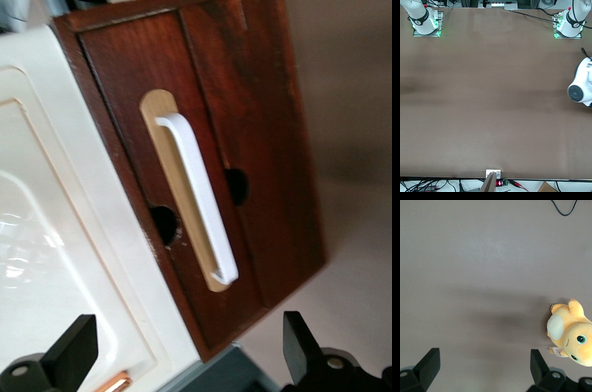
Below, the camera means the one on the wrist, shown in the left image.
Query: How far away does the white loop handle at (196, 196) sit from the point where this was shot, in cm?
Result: Looks like 26.3 cm.
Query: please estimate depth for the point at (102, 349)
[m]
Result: I'd say 0.282 m.
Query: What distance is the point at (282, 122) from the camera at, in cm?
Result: 32.7 cm, roughly.
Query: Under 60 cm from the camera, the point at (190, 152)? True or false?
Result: true
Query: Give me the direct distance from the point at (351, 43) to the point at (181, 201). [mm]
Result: Roughly 200 mm.
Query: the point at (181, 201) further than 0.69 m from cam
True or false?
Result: false
